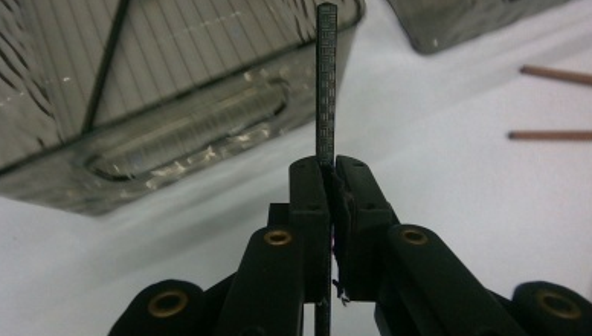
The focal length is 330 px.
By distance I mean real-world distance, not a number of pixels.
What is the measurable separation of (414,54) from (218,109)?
0.447 ft

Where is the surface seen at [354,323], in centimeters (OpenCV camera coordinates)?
(2.9, 7.7, 16.3)

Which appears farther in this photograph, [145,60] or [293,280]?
[145,60]

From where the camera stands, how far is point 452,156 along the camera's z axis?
0.612ft

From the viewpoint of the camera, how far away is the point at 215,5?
212mm

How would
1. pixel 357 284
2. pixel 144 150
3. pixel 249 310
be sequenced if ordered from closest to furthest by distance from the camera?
pixel 249 310, pixel 357 284, pixel 144 150

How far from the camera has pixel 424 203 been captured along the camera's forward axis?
7.06 inches

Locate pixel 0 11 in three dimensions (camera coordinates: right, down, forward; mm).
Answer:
(-164, -87, 185)

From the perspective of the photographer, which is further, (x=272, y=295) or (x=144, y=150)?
(x=144, y=150)

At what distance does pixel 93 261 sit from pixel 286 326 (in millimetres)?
160

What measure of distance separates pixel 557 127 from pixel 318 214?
0.188 meters

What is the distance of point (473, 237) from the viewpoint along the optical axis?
0.174 m

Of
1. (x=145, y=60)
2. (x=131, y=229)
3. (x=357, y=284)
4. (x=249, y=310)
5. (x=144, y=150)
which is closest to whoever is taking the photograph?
(x=249, y=310)

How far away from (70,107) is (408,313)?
0.210 m

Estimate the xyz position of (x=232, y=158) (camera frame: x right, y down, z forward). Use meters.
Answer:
(-0.035, -0.005, 0.185)

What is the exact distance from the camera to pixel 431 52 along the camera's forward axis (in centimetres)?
20.1

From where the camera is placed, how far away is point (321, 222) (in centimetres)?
7.9

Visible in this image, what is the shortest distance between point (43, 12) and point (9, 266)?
0.156 meters

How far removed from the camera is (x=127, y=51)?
20.3 cm

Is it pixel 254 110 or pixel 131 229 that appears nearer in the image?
pixel 254 110

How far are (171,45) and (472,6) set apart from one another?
169 mm

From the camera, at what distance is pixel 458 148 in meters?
0.188

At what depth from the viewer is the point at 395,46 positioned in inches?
8.11
